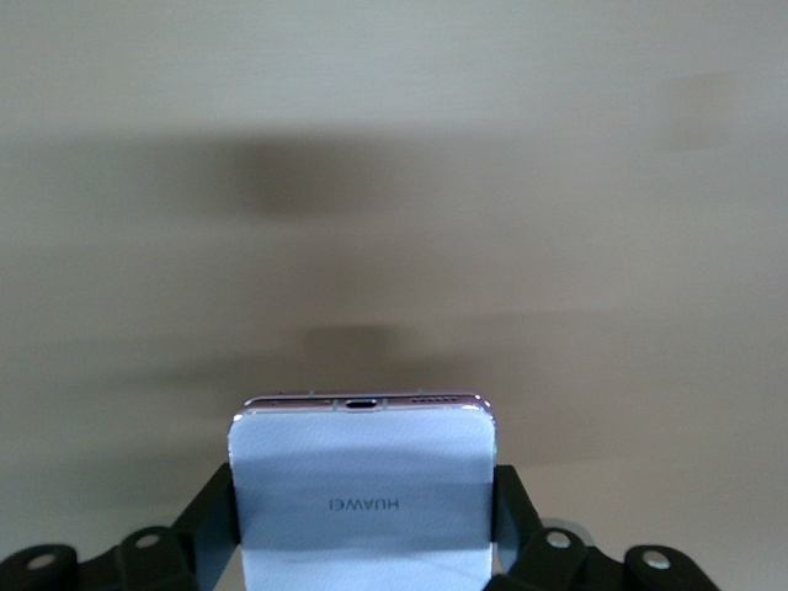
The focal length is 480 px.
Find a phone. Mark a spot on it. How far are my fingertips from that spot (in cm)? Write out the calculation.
Where the fingertips would meet: at (367, 481), depth ≈ 16.4 cm
Phone: at (365, 489), depth ≈ 13.1 cm
Ahead = object depth − fingertip depth = 13.1 − 16.4 = -3.3 cm
Right of the fingertips ≈ 0.1 cm
Down from the fingertips ≈ -1.0 cm
Distance = √(ahead² + right² + down²) = √((-3.3)² + 0.1² + (-1.0)²) = 3.4 cm
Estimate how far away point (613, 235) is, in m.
0.21
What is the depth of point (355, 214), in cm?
19.4
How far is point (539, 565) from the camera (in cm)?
9.9
